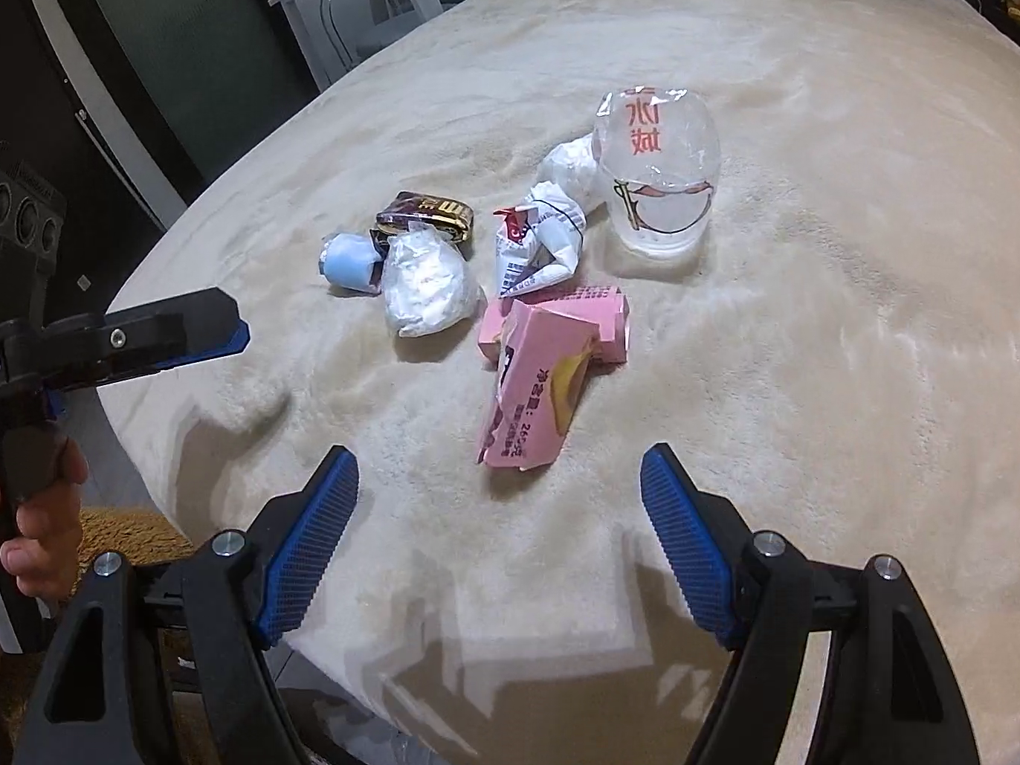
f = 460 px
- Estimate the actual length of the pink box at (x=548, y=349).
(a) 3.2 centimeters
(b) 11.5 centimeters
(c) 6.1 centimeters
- c
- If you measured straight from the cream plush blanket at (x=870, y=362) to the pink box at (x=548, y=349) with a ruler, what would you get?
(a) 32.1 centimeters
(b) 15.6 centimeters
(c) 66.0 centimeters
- b
